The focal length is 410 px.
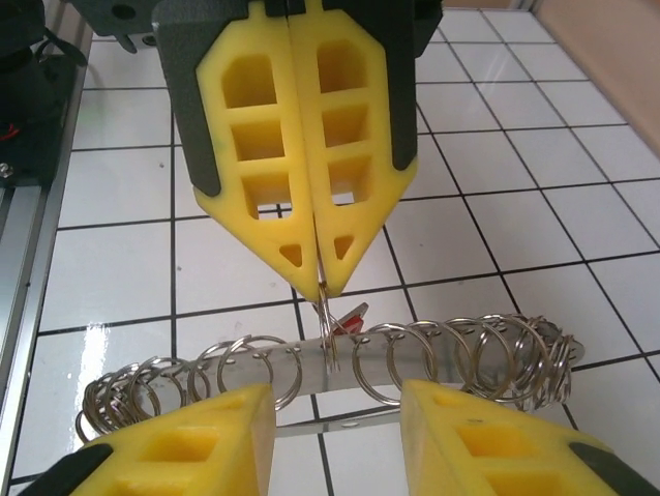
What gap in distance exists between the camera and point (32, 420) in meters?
0.27

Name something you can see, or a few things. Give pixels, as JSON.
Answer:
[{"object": "keyring", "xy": [458, 356]}, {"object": "red-headed key", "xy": [345, 323]}]

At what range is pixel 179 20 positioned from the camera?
0.265 feet

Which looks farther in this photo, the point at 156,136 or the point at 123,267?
the point at 156,136

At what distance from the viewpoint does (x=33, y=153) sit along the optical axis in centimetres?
39.0

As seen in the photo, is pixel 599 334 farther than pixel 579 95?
No

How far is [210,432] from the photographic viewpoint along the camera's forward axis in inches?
2.75

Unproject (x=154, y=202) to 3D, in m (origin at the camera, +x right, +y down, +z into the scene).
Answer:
(-0.167, -0.043, 0.389)

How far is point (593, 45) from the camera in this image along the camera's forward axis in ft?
2.14

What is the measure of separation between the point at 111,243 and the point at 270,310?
154 mm

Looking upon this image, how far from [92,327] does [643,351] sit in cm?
47.2

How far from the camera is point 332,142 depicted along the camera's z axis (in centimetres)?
10.0

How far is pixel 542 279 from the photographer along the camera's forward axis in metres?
0.40

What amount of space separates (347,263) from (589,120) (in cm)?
60.5

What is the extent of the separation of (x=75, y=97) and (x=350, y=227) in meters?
0.49

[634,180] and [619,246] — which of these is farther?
[634,180]

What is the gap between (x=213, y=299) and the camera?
34.0 cm

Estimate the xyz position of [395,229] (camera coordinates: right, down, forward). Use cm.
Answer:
(6.5, -1.8, 40.7)
